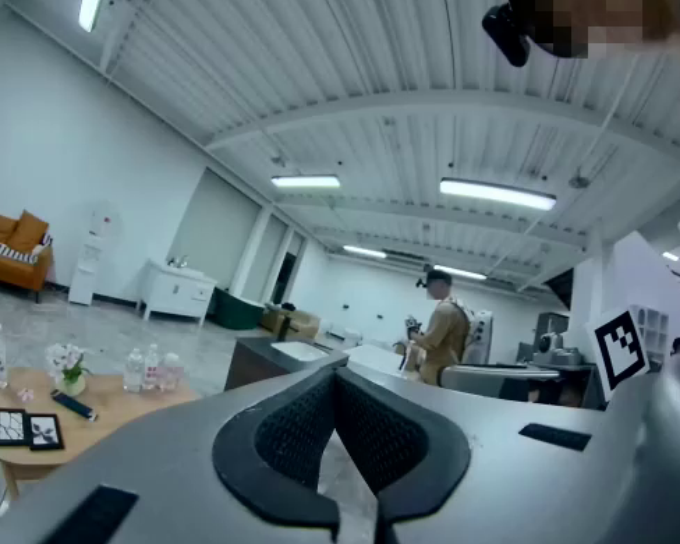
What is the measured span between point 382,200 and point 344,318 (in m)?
3.31

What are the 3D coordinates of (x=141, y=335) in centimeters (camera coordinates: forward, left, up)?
(178.4, 222.9, -74.8)

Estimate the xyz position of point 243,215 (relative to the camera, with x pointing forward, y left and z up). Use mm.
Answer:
(3953, 1968, 1148)

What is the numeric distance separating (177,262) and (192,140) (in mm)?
1946

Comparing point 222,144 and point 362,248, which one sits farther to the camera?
point 362,248

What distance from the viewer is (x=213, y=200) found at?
3286mm

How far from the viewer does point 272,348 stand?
120.6cm

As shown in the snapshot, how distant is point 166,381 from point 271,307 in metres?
3.62

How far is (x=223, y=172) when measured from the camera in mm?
3240

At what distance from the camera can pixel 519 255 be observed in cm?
337.9

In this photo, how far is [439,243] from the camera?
4.28 m

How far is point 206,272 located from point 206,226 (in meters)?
0.85

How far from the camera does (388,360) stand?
2843 mm

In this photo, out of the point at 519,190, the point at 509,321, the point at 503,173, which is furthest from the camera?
the point at 509,321

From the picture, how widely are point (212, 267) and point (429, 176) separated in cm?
387.6

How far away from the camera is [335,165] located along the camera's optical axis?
9.031ft

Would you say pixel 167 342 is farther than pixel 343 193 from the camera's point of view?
No

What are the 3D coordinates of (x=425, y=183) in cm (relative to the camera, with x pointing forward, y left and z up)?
(256.0, -113.9, 115.8)

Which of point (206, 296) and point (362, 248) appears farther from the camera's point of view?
point (362, 248)

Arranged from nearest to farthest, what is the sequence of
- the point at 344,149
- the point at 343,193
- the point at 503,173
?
the point at 503,173
the point at 344,149
the point at 343,193

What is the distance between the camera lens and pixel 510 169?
5.806ft

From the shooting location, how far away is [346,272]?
5.67m

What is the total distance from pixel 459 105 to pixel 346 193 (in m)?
2.42
